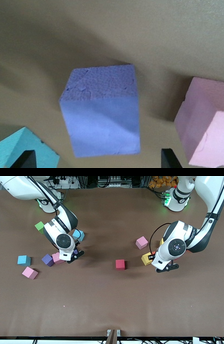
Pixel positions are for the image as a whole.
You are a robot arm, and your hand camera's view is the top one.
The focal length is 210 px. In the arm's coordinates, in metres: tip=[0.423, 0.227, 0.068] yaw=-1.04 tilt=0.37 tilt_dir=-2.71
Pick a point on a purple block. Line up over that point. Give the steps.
Purple block: pixel (101, 112)
Where the gripper would land: (100, 138)
Offset right in the picture: about 0.001 m
Offset up in the picture: about 0.026 m
Picture right, in the arm's axes = (cos(yaw), sin(yaw)) = (cos(-1.04), sin(-1.04)) = (0.506, -0.862)
Picture up, in the arm's axes = (-sin(yaw), cos(yaw)) = (0.862, 0.506)
Move = offset right * picture right + offset up * picture up = 0.001 * (0.506, -0.862) + 0.026 * (0.862, 0.506) = (0.023, 0.012) m
New position = tip + move = (0.423, 0.227) + (0.023, 0.012) = (0.446, 0.239) m
Distance to move = sqrt(0.023^2 + 0.012^2) = 0.026 m
Lined up before the move (within 0.02 m)? 0.026 >= 0.02, so no
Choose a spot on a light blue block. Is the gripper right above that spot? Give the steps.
Light blue block: pixel (5, 155)
Where the gripper would land: (100, 138)
Offset right in the picture: about -0.101 m
Offset up in the picture: about -0.046 m
Picture right, in the arm's axes = (cos(yaw), sin(yaw)) = (cos(-1.04), sin(-1.04)) = (0.506, -0.862)
Picture up, in the arm's axes = (-sin(yaw), cos(yaw)) = (0.862, 0.506)
Move = offset right * picture right + offset up * picture up = -0.101 * (0.506, -0.862) + (-0.046) * (0.862, 0.506) = (-0.091, 0.064) m
New position = tip + move = (0.423, 0.227) + (-0.091, 0.064) = (0.332, 0.291) m
Distance to move = sqrt((-0.091)^2 + 0.064^2) = 0.111 m
Lined up (within 0.02 m)? 0.111 >= 0.02, so no
